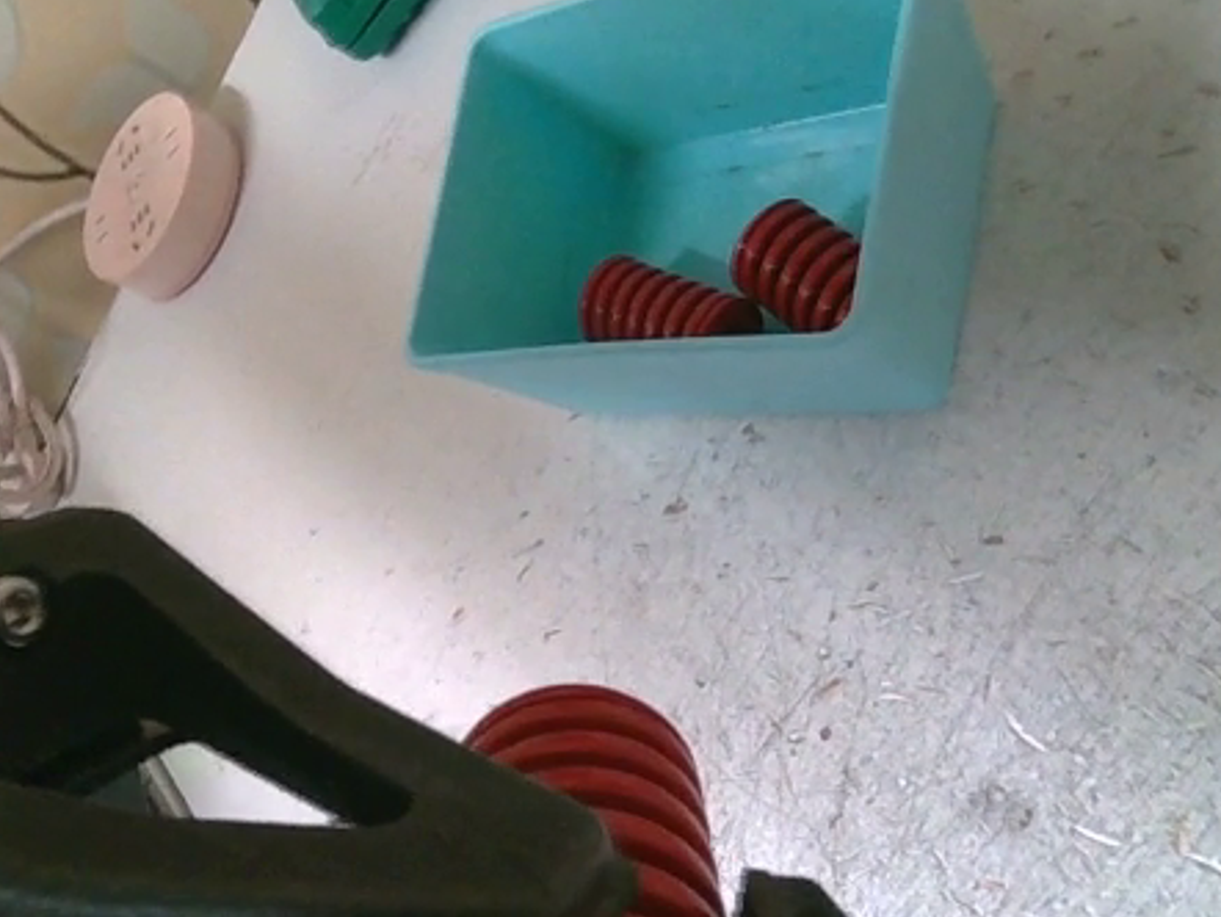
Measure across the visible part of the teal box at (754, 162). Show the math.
True span ≈ 14.7 cm
Opposite edges: (448, 162), (984, 162)
Span in the image = 984 - 448 = 536 px
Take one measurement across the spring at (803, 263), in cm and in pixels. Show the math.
True span ≈ 2.7 cm
Opposite edges: (770, 310), (833, 222)
Span in the image = √((833 - 770)² + (310 - 222)²) = 108 px
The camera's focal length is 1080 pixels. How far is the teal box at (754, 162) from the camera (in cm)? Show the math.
Depth = focal length × true span / span in the image = 1080 × 14.7 / 536 = 29.6 cm
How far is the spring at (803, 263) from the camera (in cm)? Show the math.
Depth = focal length × true span / span in the image = 1080 × 2.7 / 108 = 27.0 cm
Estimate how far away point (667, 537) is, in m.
0.331
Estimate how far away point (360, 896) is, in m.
0.070
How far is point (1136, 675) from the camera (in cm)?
24.2
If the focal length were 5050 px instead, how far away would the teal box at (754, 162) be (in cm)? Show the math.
Depth = focal length × true span / span in the image = 5050 × 14.7 / 536 = 138.5 cm
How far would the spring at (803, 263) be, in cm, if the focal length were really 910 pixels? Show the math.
Depth = focal length × true span / span in the image = 910 × 2.7 / 108 = 22.8 cm
